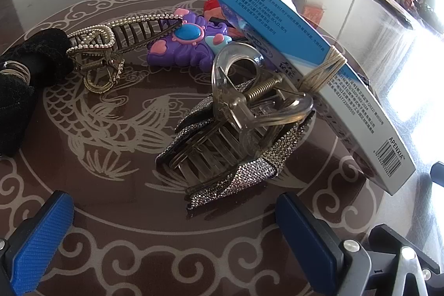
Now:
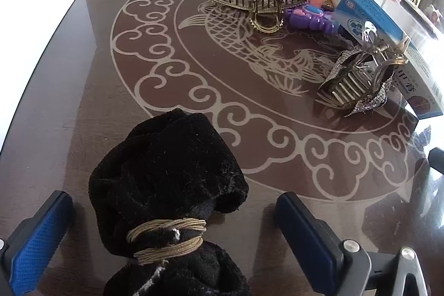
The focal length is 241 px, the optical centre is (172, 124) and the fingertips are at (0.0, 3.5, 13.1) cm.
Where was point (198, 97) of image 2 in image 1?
[5, 189]
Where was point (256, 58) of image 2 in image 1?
[81, 126]
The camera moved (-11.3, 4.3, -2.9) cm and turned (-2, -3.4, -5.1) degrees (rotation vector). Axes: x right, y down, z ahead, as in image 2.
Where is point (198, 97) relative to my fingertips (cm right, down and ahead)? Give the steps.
Same point in image 1: (5, 189)
Lens distortion: too large to triangulate
Depth ≈ 15.3 cm
Right of the camera = (x - centre x) · depth / focal length = (198 - 172) · 15.3 / 241 = 1.7 cm
Down from the camera = (y - centre y) · depth / focal length = (97 - 124) · 15.3 / 241 = -1.7 cm
From the fingertips = (right, down, depth) - fingertips = (1.7, -1.7, 15.3) - (0.0, 3.5, 13.1) = (1.7, -5.2, 2.2) cm
If I closed now, would that point be between the fingertips? no
